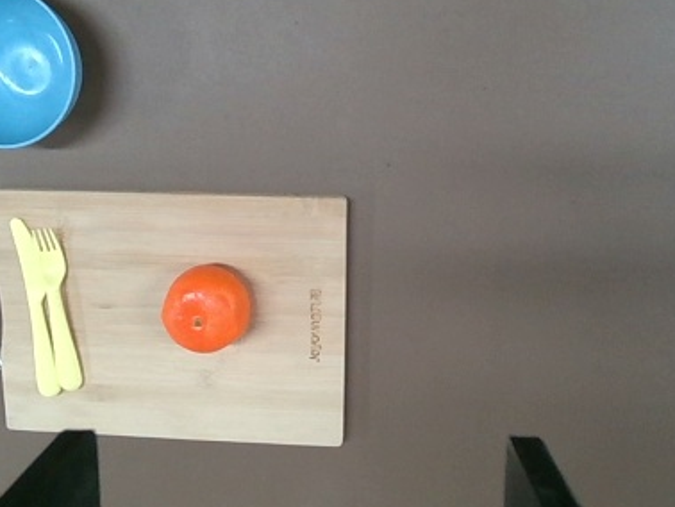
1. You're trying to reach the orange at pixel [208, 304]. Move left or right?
left
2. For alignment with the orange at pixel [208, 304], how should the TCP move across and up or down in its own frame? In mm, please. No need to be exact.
left by 106 and down by 50
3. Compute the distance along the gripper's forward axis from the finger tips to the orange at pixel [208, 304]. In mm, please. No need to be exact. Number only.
411
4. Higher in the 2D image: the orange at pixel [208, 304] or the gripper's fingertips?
the orange at pixel [208, 304]
